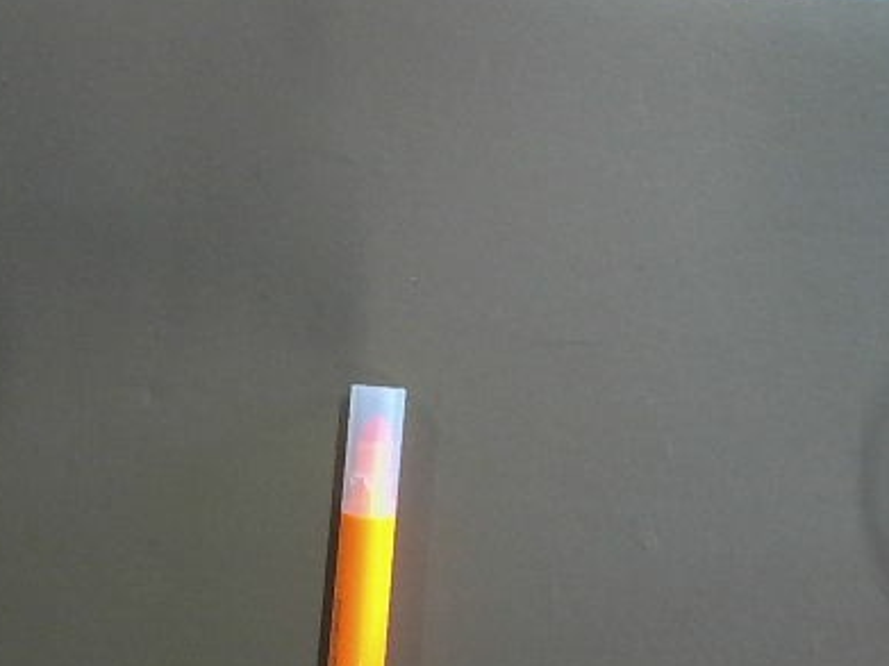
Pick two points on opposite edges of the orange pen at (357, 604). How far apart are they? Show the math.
Real size ~ 1.5 cm
Endpoints: (332, 602), (387, 607)
Size in the image = sqrt((387 - 332)**2 + (607 - 602)**2) = 55 px
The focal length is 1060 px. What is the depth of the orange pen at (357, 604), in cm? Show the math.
Depth = focal length * real size / size in the image = 1060 * 1.5 / 55 = 28.9 cm
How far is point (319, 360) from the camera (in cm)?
30.5
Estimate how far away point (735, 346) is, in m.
0.309
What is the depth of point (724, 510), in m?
0.304
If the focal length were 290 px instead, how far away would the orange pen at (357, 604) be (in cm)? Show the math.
Depth = focal length * real size / size in the image = 290 * 1.5 / 55 = 7.9 cm
